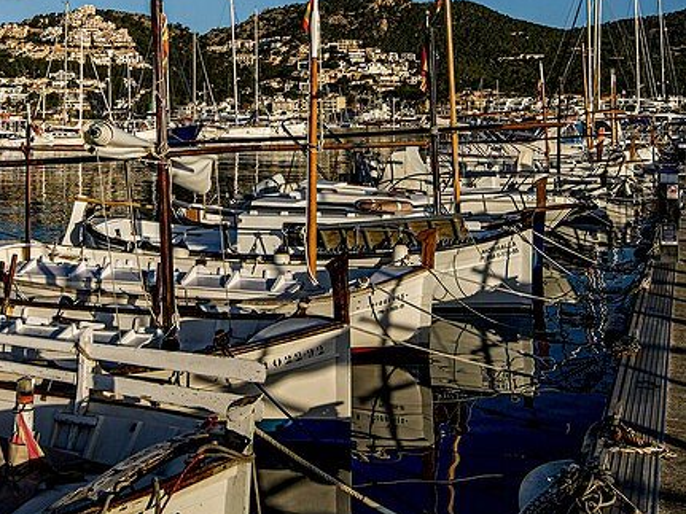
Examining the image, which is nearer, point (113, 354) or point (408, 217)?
point (113, 354)

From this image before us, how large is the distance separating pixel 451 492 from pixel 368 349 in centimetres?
663

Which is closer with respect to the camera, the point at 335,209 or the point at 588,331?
the point at 588,331

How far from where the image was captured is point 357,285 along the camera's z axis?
1821 cm

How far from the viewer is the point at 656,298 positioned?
15.9 metres

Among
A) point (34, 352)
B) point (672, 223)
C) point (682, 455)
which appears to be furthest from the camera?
point (672, 223)

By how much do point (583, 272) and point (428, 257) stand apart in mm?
7007

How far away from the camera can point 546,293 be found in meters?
28.6

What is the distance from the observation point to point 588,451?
889 centimetres

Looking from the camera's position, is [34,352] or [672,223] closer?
[34,352]

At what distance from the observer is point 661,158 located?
5395 centimetres

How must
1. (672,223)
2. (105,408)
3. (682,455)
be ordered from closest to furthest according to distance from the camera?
1. (682,455)
2. (105,408)
3. (672,223)

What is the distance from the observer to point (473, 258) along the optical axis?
77.1ft

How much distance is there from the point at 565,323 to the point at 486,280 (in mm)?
2238

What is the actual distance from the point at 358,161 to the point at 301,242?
51.8ft

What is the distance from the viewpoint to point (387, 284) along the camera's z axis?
1837 centimetres

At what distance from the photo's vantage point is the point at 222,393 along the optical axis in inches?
389

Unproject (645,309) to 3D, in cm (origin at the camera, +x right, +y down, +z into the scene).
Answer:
(482, 79, 1508)

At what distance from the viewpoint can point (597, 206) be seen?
1320 inches

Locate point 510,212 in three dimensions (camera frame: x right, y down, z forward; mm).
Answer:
(5327, -1489, 29604)

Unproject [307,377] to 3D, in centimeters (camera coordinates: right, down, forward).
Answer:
(-55, 180, 1422)

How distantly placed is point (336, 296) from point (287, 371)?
4.77 feet

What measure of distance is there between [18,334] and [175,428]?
4.87 m
